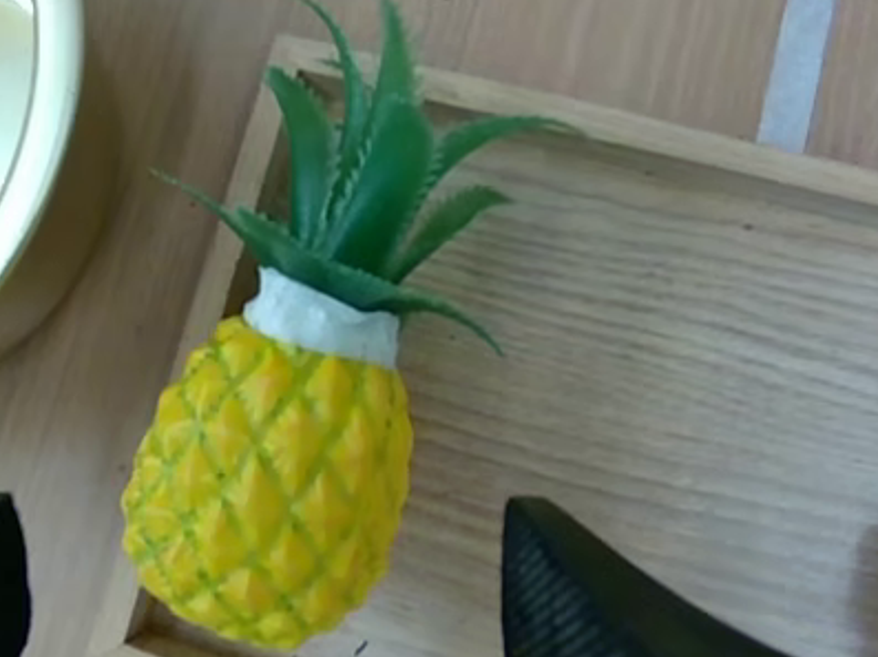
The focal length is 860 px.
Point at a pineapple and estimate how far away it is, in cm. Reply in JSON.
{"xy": [268, 492], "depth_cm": 15.7}
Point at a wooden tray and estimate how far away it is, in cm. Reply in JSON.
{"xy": [724, 317], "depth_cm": 20.7}
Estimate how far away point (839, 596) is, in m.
0.195
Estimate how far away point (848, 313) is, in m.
0.203
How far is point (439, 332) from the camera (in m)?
0.215
